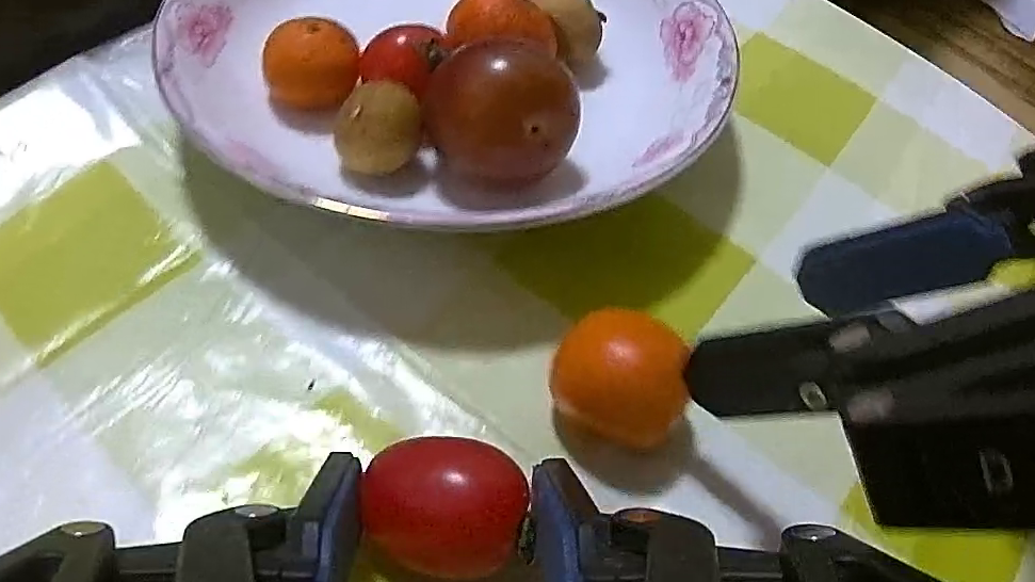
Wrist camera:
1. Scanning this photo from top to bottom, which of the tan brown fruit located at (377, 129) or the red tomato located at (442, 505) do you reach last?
the red tomato
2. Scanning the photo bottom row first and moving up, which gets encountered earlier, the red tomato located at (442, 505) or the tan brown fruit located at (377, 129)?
the red tomato
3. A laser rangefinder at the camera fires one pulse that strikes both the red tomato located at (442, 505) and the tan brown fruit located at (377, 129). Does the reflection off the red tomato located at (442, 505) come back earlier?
yes
